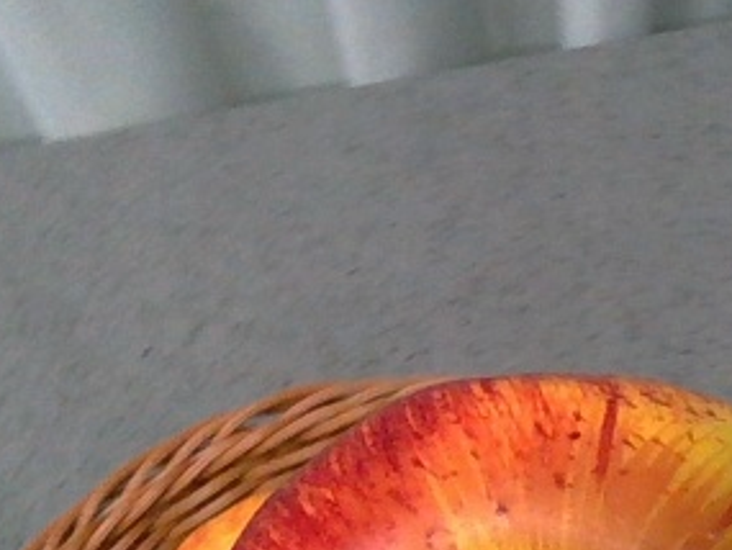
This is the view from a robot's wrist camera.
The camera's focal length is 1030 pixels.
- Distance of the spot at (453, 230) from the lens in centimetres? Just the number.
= 40.5
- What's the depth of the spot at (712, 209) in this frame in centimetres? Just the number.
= 38.7
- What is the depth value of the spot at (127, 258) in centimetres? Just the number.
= 42.6
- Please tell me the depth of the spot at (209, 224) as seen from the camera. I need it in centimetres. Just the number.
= 43.3
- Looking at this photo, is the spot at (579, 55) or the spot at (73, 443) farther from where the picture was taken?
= spot at (579, 55)
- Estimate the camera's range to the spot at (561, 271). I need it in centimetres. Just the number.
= 38.0
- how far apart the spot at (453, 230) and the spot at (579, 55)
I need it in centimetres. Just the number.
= 12.1
